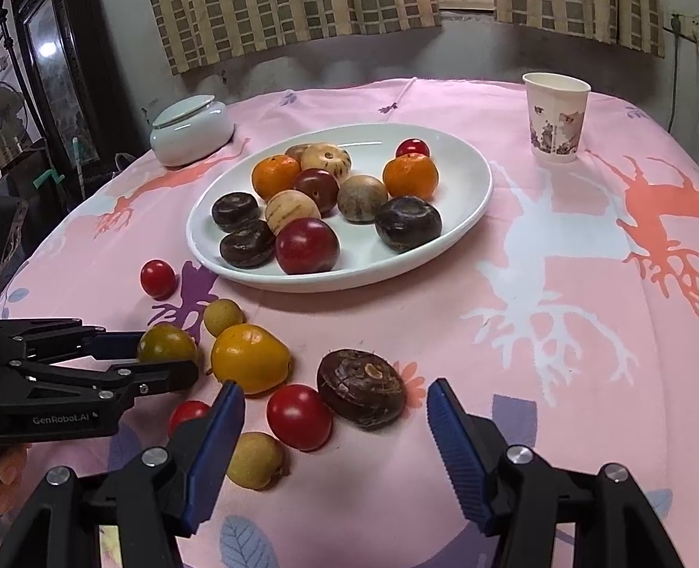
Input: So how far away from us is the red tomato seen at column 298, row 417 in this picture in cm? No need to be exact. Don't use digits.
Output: Fifteen centimetres.
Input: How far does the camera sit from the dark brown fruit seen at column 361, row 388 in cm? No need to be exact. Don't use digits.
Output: Fifteen centimetres.
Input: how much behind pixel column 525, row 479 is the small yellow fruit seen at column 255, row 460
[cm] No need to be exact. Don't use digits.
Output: Eight centimetres.
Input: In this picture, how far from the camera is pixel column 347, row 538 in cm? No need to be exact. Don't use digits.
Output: Twelve centimetres.
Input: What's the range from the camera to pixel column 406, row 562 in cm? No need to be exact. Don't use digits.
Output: Eleven centimetres.
